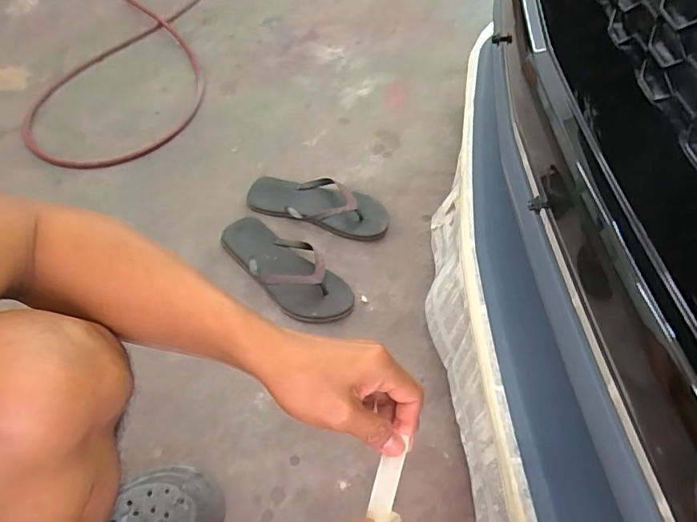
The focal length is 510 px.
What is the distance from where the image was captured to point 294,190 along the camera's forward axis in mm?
954

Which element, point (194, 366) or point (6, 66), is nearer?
point (194, 366)

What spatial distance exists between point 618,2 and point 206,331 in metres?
0.41

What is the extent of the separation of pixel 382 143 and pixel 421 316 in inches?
16.64

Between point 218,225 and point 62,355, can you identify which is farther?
point 218,225

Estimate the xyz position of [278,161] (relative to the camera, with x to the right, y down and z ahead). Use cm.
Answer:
(-14.2, -20.2, 102.9)

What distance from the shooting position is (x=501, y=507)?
0.50 metres

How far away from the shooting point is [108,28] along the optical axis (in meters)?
1.44

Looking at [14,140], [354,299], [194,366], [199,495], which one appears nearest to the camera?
[199,495]

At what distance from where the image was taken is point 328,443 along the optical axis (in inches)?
26.77

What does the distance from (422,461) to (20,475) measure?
499 mm

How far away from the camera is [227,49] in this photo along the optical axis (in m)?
1.32

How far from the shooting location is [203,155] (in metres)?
1.02

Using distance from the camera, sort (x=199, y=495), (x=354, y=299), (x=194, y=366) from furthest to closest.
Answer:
(x=354, y=299) > (x=194, y=366) > (x=199, y=495)

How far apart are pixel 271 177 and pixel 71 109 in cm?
55.4

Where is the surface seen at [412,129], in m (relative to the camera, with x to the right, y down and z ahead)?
(0.138, -0.285, 1.098)

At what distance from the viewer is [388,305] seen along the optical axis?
32.39 inches

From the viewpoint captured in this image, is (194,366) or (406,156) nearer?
(194,366)

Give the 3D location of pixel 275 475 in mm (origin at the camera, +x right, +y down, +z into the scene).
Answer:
(-95, 279, 660)

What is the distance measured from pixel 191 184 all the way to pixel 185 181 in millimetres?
18

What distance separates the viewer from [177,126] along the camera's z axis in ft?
3.63

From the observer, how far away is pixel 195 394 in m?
0.71

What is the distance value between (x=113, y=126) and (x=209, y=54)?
331 mm
